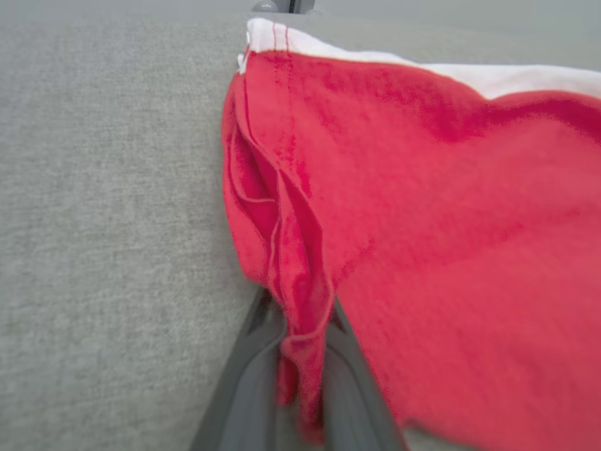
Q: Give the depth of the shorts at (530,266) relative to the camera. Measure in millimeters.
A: 115
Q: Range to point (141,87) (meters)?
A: 0.150
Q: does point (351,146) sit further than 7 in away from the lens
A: Nope
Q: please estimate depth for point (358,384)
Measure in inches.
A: 2.5
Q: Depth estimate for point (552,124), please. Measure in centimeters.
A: 15.9
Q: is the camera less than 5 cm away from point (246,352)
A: Nope
